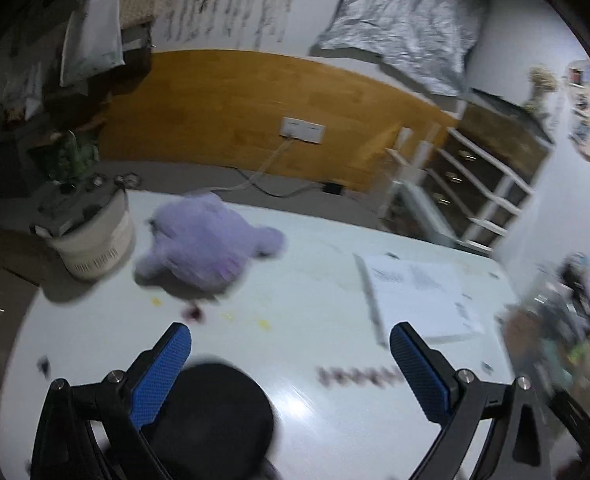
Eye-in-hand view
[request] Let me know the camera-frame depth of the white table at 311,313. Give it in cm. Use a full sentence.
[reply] The white table at 311,313 lies at roughly 34.5 cm from the camera.
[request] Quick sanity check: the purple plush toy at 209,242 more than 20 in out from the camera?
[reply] no
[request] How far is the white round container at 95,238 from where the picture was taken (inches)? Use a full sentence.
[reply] The estimated depth of the white round container at 95,238 from the camera is 9.4 in.
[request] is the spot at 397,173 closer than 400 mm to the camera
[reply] no
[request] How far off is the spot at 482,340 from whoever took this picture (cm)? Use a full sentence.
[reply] The camera is separated from the spot at 482,340 by 36.2 cm.
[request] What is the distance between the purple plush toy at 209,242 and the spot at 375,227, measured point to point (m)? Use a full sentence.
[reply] Measured in 3D, the distance from the purple plush toy at 209,242 to the spot at 375,227 is 0.770 m.
